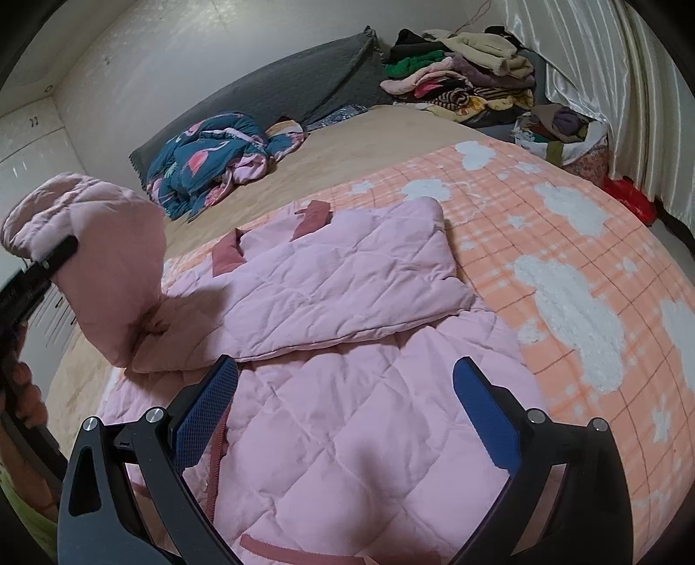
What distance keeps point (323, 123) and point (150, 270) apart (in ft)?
5.206

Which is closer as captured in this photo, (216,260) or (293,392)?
(293,392)

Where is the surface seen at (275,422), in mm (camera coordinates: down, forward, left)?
(116, 199, 60)

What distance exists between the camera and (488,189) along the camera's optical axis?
1.281 feet

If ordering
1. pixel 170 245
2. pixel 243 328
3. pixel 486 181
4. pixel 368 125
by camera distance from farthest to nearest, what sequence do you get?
pixel 368 125 → pixel 170 245 → pixel 486 181 → pixel 243 328

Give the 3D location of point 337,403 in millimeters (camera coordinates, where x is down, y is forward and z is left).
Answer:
(93, 197, 7)

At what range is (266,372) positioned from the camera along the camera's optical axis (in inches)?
9.63

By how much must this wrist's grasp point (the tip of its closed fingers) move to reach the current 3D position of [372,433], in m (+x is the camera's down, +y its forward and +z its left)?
(0.068, 0.039, -0.017)

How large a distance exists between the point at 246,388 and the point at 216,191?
1027 mm

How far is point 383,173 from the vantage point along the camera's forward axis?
58.4 centimetres

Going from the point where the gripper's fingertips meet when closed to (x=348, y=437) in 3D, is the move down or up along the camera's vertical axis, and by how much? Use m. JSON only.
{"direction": "down", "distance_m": 0.073}

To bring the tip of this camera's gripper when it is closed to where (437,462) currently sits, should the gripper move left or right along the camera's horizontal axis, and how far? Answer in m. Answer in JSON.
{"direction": "right", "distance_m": 0.056}

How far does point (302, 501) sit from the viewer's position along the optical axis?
141mm

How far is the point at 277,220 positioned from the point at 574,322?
49.4 cm

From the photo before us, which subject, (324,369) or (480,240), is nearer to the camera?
(324,369)

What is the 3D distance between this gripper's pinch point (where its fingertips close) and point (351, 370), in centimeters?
9.4

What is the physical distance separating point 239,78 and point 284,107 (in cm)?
53.1

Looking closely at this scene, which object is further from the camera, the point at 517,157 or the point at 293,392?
the point at 517,157

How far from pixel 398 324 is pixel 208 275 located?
0.373m

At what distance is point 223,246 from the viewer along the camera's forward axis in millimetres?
460

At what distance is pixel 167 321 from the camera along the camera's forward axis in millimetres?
333

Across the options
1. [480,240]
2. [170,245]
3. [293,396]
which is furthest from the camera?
[170,245]

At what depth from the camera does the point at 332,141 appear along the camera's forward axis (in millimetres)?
1051

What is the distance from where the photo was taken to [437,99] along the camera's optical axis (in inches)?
44.48

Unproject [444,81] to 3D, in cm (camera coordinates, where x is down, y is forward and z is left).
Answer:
(-112.8, 108.2, -54.1)

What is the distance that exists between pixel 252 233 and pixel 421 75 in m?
1.339

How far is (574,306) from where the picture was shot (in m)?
0.193
